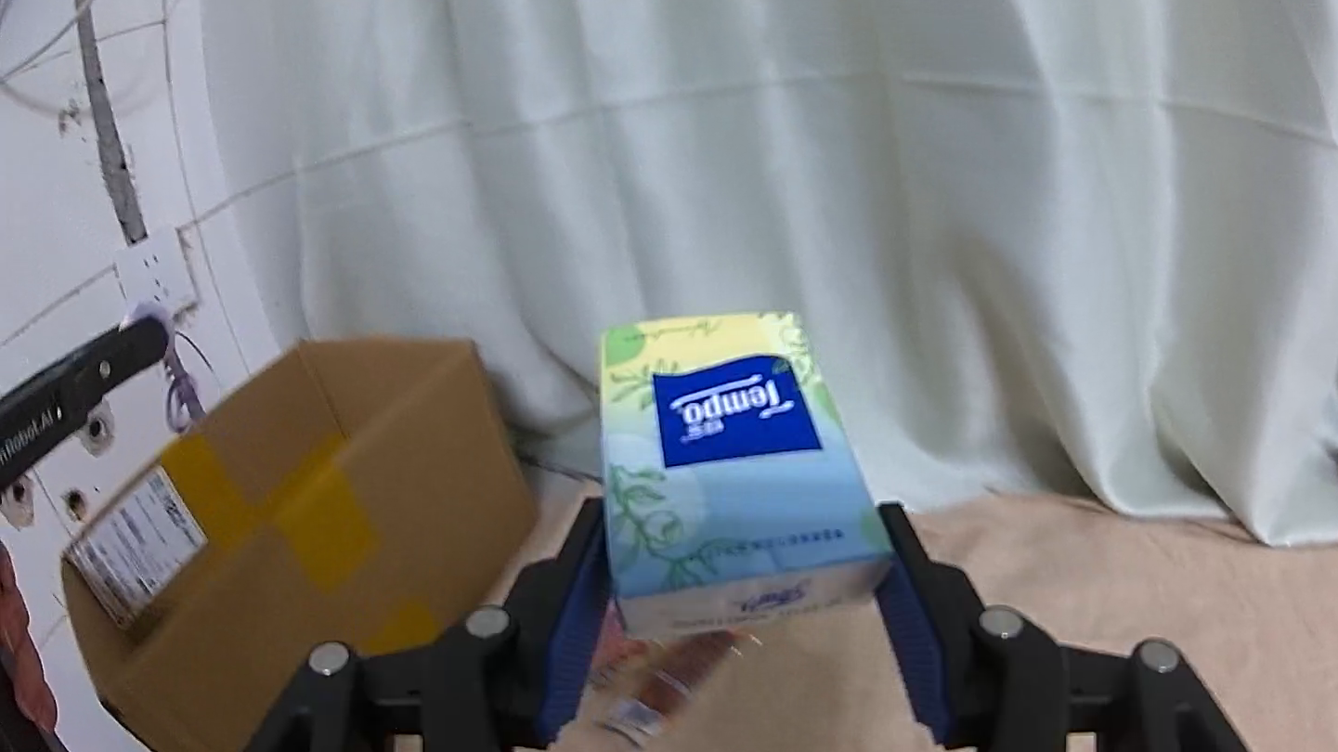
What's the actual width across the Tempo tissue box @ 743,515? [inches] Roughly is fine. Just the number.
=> 2
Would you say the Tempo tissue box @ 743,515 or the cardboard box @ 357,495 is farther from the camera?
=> cardboard box
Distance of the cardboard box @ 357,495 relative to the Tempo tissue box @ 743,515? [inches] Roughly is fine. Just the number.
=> 10
